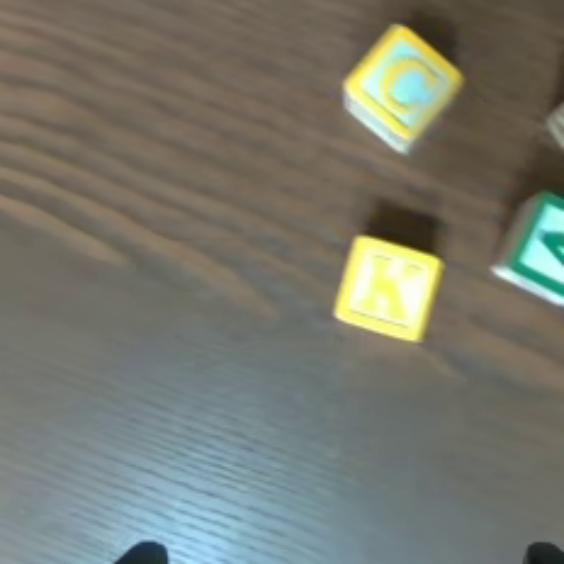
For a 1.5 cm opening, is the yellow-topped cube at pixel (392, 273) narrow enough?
no
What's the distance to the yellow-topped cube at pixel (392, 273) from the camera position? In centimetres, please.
27.3 cm
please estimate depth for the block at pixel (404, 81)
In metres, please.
0.272 m
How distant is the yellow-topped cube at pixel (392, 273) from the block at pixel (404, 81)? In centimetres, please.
6.6 cm
